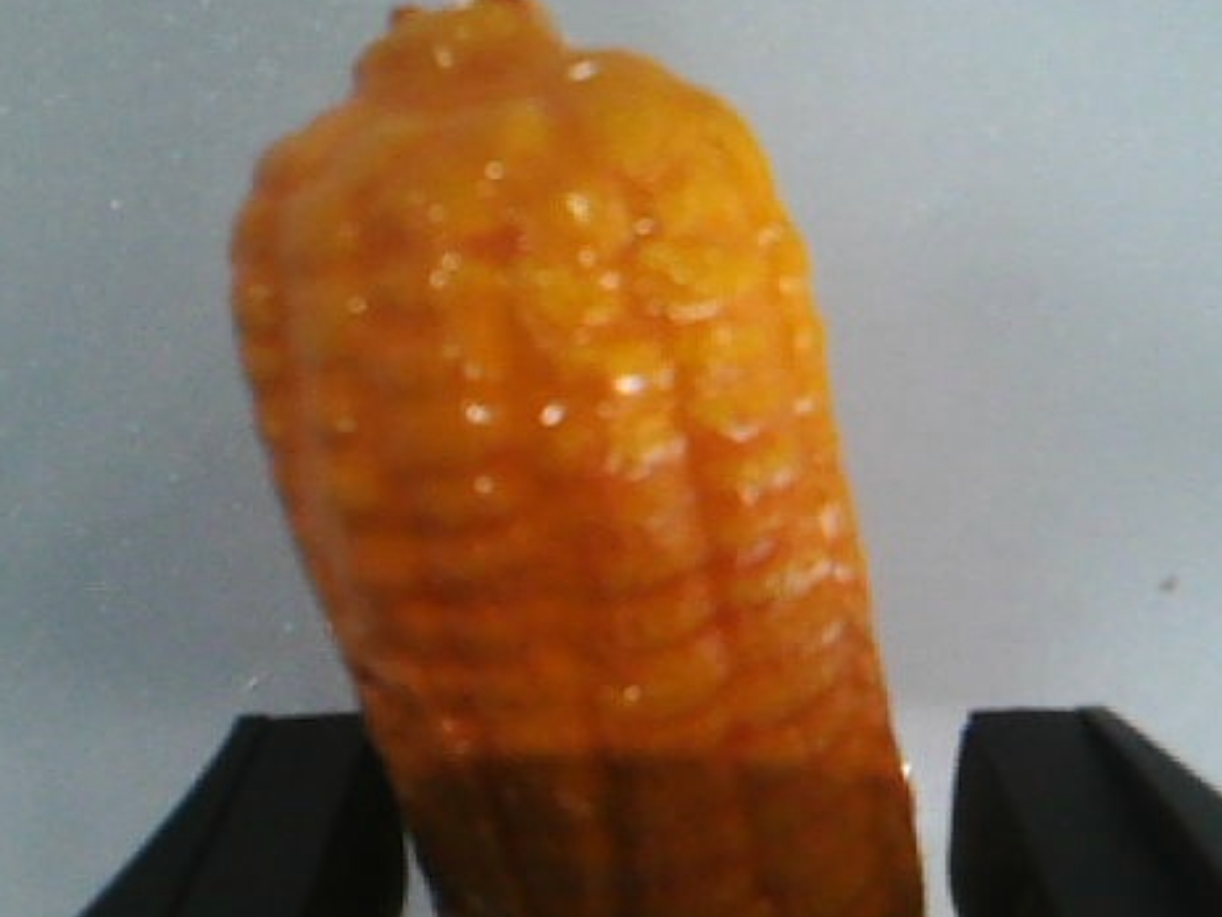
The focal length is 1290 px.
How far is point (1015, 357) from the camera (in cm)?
13.2
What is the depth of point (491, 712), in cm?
8.8
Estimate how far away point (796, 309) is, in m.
0.105
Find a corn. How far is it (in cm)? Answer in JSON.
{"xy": [522, 296], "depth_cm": 8.0}
